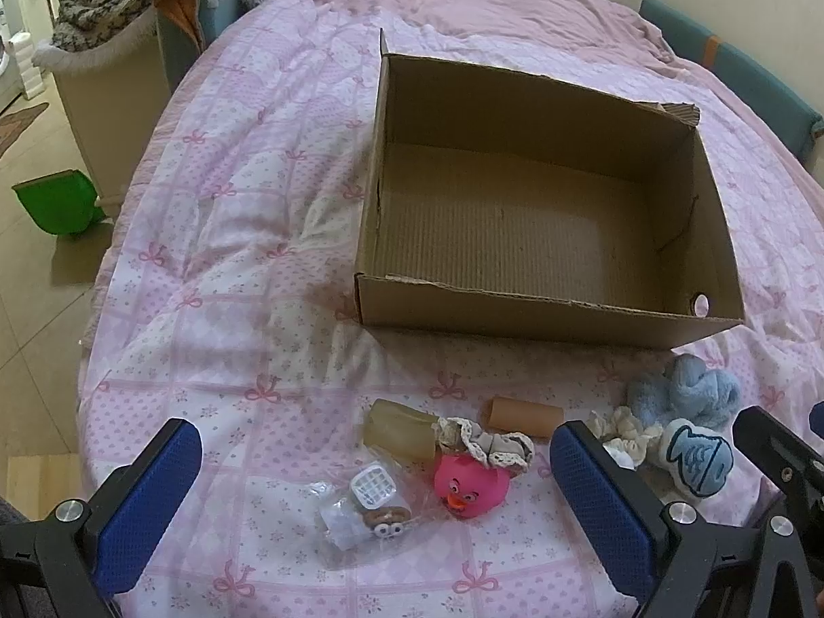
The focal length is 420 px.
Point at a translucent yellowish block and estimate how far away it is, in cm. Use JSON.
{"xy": [400, 428], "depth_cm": 24.5}
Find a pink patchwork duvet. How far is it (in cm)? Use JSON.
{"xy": [244, 258], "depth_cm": 32.7}
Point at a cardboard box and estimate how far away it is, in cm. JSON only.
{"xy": [543, 217], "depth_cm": 34.9}
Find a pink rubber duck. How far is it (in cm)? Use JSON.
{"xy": [472, 485], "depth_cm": 20.2}
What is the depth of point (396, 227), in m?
0.343
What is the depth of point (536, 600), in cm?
17.3
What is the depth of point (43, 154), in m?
1.323
